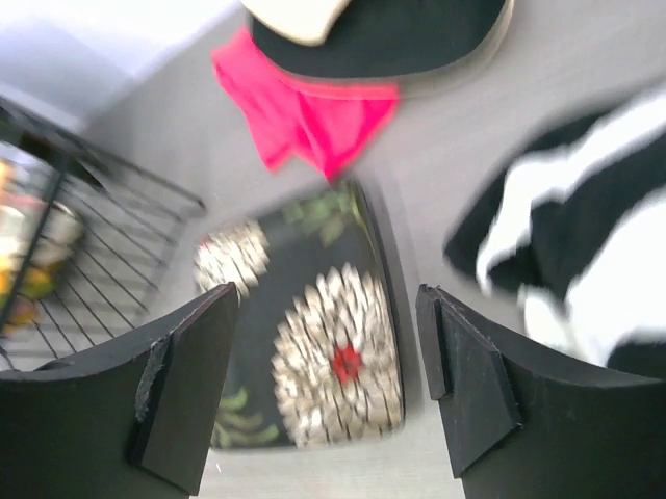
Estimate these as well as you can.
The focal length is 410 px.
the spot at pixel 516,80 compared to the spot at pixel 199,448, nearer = spot at pixel 199,448
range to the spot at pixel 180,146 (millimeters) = 507
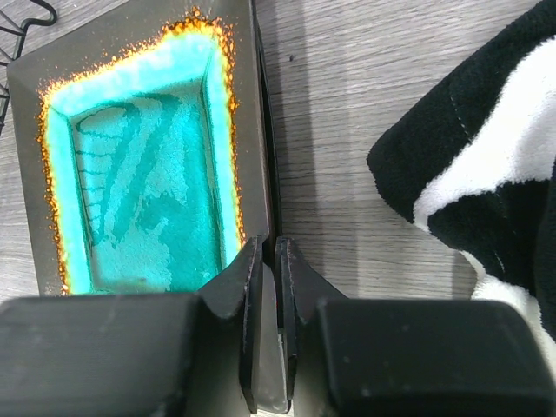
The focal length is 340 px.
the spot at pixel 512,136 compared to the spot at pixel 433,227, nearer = spot at pixel 512,136
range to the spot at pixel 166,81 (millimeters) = 180
